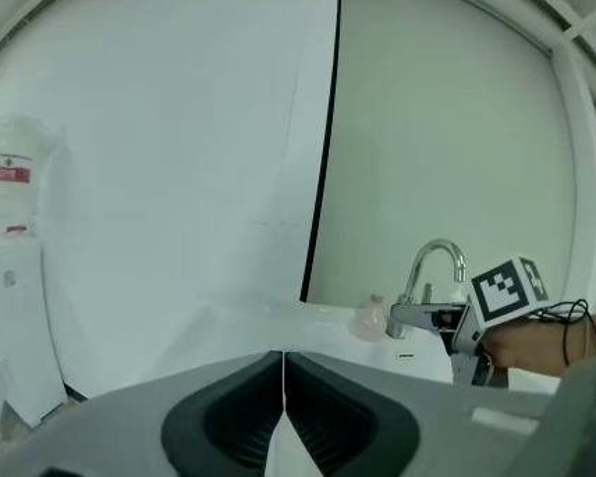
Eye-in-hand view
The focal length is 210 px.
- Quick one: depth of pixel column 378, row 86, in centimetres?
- Its depth is about 68.8 cm.
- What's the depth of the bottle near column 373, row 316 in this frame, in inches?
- 18.3 in or so.
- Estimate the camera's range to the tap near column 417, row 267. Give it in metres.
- It's 0.470 m away.
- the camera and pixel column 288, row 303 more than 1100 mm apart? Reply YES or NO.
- NO.
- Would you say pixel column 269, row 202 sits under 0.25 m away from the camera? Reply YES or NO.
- NO.
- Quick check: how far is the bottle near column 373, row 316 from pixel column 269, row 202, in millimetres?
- Around 377 mm, point to point.
